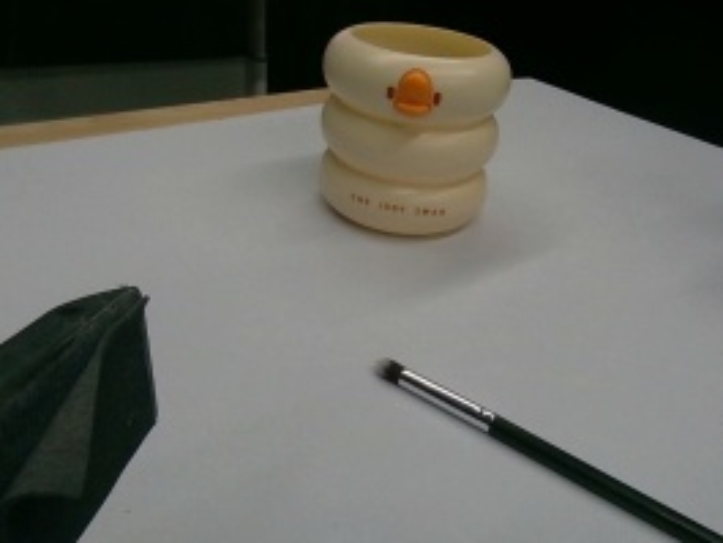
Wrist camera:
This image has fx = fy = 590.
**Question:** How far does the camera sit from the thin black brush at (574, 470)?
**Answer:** ~20.7 centimetres

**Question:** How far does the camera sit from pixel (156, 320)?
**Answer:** ~26.2 centimetres

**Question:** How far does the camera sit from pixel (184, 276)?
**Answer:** ~29.2 centimetres

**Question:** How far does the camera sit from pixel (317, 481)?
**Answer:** ~19.8 centimetres

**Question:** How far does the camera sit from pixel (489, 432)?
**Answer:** ~22.2 centimetres

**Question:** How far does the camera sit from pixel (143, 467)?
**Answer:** ~19.6 centimetres

